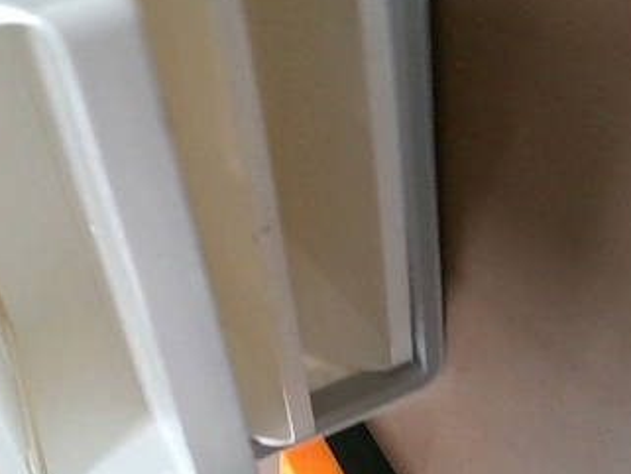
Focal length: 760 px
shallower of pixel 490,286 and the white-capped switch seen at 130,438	not in this picture
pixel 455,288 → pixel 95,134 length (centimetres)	28.0
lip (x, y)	122,256
